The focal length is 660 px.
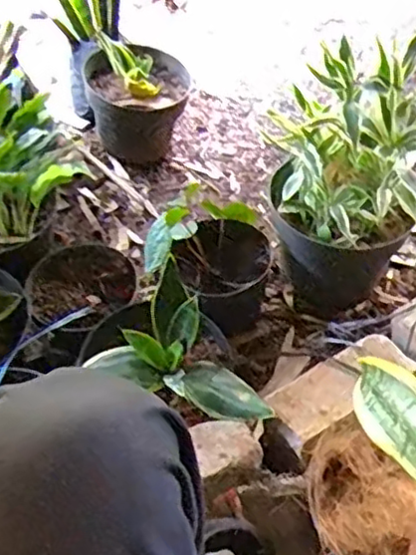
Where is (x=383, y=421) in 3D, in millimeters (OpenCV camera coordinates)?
(155, 127, 568)

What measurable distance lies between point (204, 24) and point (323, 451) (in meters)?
1.145

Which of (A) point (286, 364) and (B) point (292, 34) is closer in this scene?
(A) point (286, 364)

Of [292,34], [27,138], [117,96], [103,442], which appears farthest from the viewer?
[292,34]

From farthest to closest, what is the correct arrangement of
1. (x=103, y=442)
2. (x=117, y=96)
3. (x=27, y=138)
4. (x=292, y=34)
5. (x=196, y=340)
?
(x=292, y=34) → (x=117, y=96) → (x=27, y=138) → (x=196, y=340) → (x=103, y=442)

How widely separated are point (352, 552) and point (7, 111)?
81.0cm

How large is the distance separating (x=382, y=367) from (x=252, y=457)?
0.718ft

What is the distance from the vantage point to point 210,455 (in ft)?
2.376

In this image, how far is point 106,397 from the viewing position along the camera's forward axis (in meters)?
0.326

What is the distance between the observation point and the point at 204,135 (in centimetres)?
129.0

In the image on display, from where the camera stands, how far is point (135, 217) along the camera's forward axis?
3.848 ft

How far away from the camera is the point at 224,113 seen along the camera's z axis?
1.334m

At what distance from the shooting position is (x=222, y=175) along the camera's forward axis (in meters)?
1.225

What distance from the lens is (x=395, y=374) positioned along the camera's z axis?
0.573 metres

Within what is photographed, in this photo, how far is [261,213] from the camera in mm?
1150

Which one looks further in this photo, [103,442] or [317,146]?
[317,146]

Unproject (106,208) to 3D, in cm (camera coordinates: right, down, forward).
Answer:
(-16.7, -11.7, 116.6)

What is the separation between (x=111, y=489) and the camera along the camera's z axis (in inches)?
12.04

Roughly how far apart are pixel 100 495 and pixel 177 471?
1.44 inches

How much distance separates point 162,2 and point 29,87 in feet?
2.034

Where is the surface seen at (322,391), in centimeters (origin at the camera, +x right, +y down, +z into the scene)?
(13.7, 13.5, 77.5)

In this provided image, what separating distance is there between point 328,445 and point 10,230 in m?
0.569
